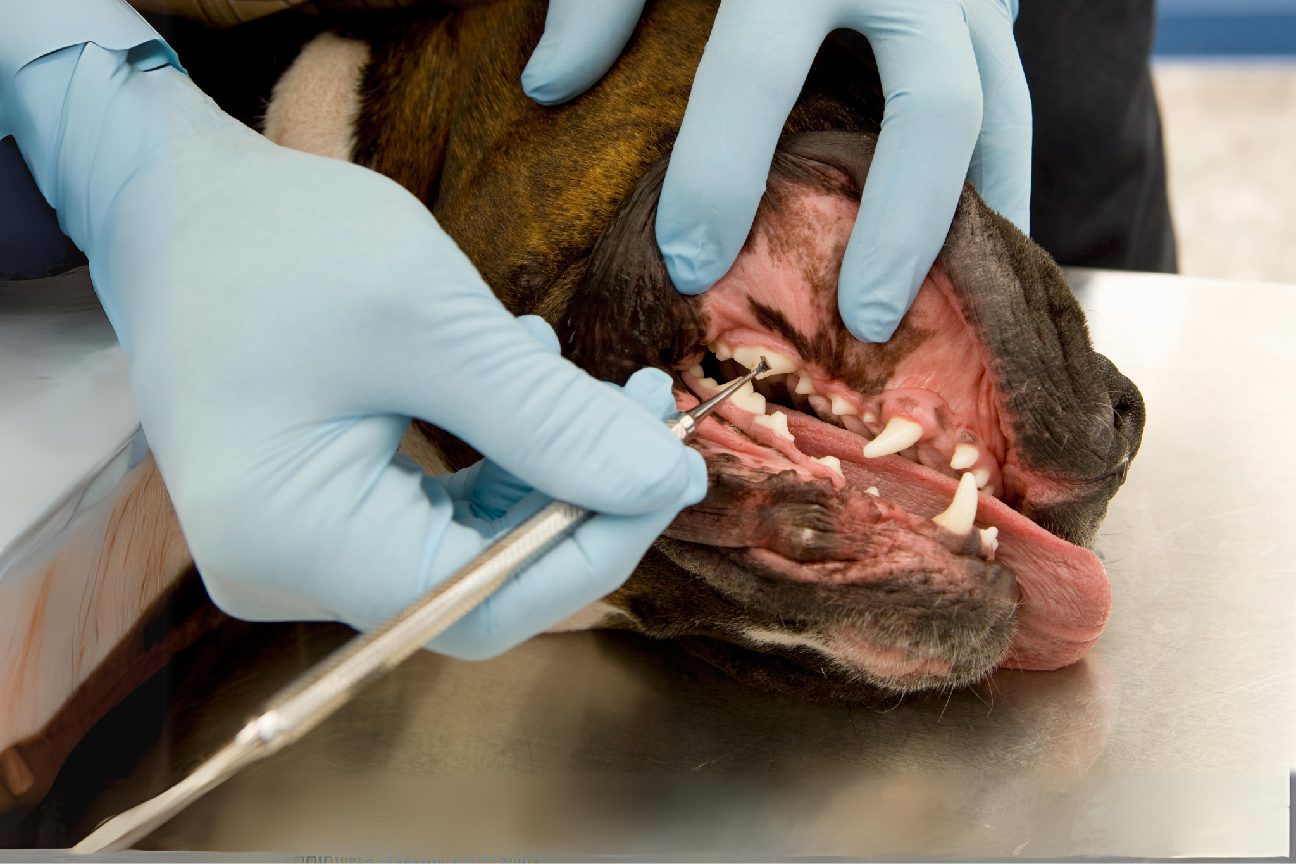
When you look at this photo, can you tell me which of the two, the point at x=947, y=337 or the metal dental instrument at x=372, y=653, is positioned farther away from the camera that took it?
1: the metal dental instrument at x=372, y=653 2: the point at x=947, y=337
-> 2
Find the depth of the point at x=1019, y=339.
1: 4.8 inches 2: 16.8 inches 3: 7.3 inches 4: 11.1 inches
-> 4
how far away is the point at x=767, y=309 from the camera in this shot
1: 6.9 inches 2: 11.9 inches 3: 35.3 inches 4: 20.5 inches
-> 2
Work out how far the metal dental instrument at x=372, y=653 is from the point at x=767, y=309.
1: 5.5 inches 2: 11.2 inches 3: 22.8 inches 4: 46.5 inches
-> 1
At what distance from the camera does the point at x=29, y=264 appear?
1: 2.3 inches 2: 4.0 inches 3: 12.3 inches 4: 7.0 inches
-> 3
